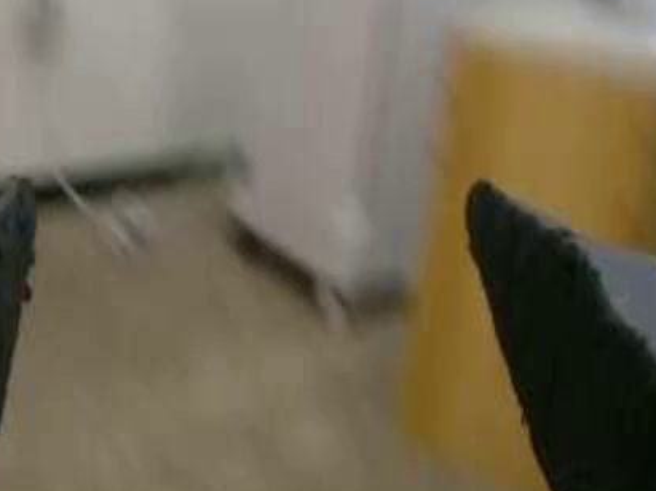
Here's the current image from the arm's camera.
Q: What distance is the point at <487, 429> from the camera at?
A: approx. 101.0 cm
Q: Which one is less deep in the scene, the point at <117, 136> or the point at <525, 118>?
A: the point at <525, 118>
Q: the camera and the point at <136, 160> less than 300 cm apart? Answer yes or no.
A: yes
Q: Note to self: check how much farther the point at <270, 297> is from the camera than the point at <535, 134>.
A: approx. 37.4 cm
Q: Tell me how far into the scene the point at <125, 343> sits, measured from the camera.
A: approx. 108.5 cm
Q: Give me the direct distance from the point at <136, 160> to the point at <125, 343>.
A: approx. 60.1 cm
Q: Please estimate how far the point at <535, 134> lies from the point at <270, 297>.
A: approx. 52.3 cm
